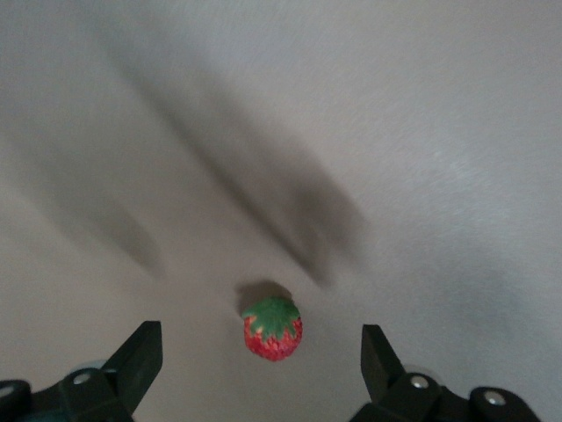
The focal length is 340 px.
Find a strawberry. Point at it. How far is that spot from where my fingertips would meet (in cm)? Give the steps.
Where the fingertips would meet: at (262, 343), depth: about 16.4 cm
Strawberry: at (272, 321), depth: about 17.6 cm
Forward = object depth - fingertip depth = 17.6 - 16.4 = 1.2 cm
Right of the fingertips: about 0.5 cm
Down from the fingertips: about -0.7 cm
Distance = sqrt(forward^2 + right^2 + down^2) = sqrt(1.2^2 + 0.5^2 + (-0.7)^2) = 1.5 cm
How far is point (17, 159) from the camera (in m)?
0.175
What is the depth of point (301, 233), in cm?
17.5
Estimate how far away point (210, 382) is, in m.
0.212
